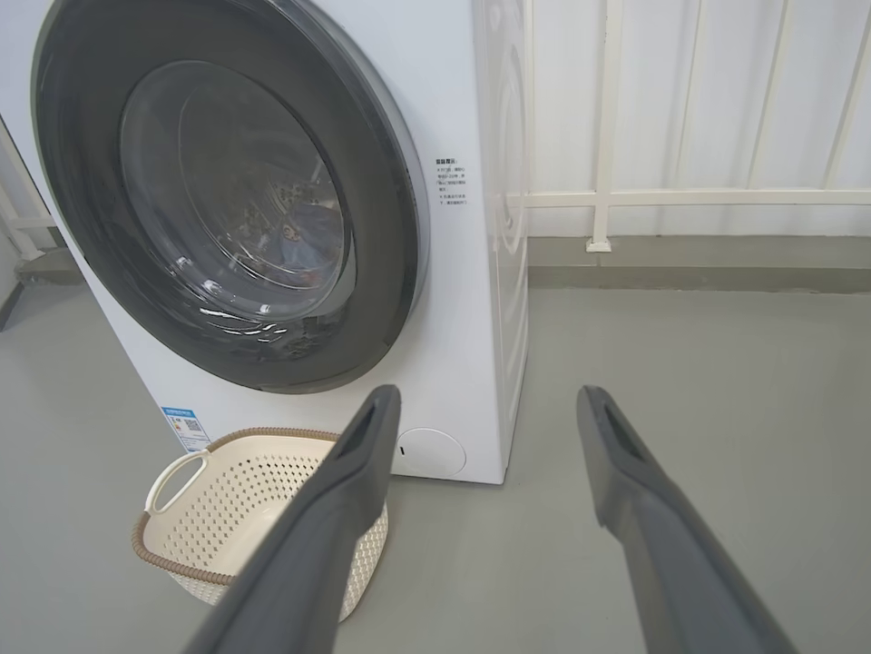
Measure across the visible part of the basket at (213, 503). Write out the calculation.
True span ≈ 20.9 cm
Edge pixels: (165, 569), (270, 428)
Span in pixels = √((270 - 165)² + (569 - 428)²) = 176 px
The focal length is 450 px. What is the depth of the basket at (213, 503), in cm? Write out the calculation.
Depth = focal length × true span / span in pixels = 450 × 20.9 / 176 = 53.4 cm
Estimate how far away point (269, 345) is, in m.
0.55
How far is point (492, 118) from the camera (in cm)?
43.8
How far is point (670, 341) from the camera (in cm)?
94.7
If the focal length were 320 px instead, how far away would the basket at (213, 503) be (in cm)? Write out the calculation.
Depth = focal length × true span / span in pixels = 320 × 20.9 / 176 = 38.0 cm
